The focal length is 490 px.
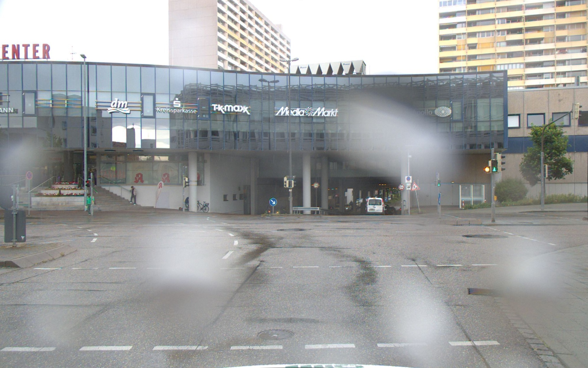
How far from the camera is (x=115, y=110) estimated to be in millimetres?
42102

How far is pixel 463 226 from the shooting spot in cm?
1992

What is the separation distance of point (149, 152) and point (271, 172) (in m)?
16.8

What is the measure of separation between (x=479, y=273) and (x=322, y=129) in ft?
129

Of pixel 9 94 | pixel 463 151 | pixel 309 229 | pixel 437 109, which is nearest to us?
pixel 309 229

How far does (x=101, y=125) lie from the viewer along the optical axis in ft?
138

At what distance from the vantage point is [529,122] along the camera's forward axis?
5662 cm

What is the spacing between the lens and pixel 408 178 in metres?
45.4

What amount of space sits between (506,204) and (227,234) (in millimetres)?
33035

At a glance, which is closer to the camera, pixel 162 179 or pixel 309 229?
pixel 309 229

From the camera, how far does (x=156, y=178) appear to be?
158ft

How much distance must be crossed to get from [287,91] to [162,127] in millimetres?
12027

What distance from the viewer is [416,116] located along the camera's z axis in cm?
4756

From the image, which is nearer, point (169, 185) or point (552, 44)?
point (552, 44)

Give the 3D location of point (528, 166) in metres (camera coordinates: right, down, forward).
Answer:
(21.64, -1.35, 46.63)

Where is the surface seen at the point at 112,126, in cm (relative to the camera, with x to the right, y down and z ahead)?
(-1594, -446, 4230)

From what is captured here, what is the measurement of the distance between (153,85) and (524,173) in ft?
116

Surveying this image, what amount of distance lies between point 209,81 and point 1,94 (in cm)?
1735

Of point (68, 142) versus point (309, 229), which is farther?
point (68, 142)

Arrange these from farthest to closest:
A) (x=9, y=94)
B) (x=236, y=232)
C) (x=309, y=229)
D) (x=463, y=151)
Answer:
(x=463, y=151) > (x=9, y=94) > (x=309, y=229) > (x=236, y=232)

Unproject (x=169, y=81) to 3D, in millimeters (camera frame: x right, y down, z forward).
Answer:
(-11310, -8283, 43286)

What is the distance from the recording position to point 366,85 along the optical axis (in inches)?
1878

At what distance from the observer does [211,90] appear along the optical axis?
44768mm
